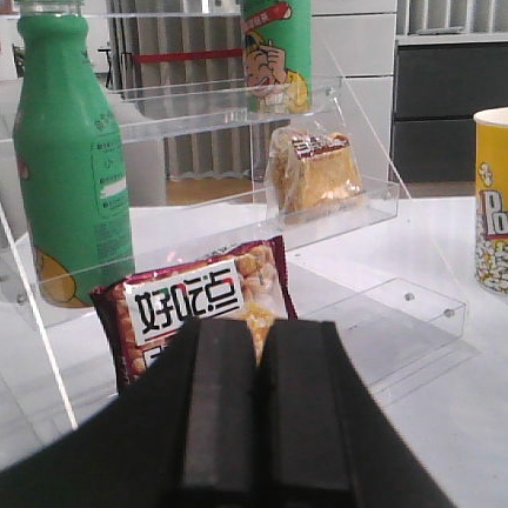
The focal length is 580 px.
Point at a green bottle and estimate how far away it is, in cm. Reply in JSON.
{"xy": [67, 136], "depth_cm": 34.7}
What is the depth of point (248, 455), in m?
0.077
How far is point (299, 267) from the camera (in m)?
0.691
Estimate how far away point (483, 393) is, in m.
0.445
